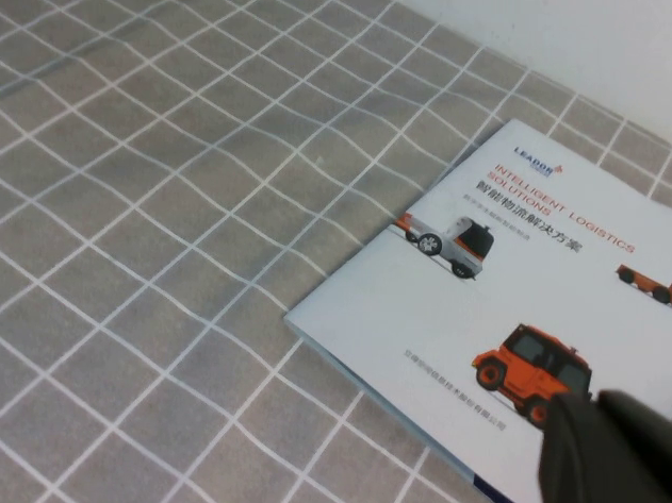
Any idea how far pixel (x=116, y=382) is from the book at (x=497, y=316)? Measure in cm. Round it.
Around 24 centimeters
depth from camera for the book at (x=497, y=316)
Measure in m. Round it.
Around 0.43 meters
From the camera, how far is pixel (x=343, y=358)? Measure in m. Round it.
Around 0.39 meters
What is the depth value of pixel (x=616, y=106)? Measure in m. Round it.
Around 0.60 meters
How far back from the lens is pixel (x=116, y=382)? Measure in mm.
Around 359 millimeters
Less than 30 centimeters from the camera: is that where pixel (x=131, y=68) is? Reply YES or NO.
NO
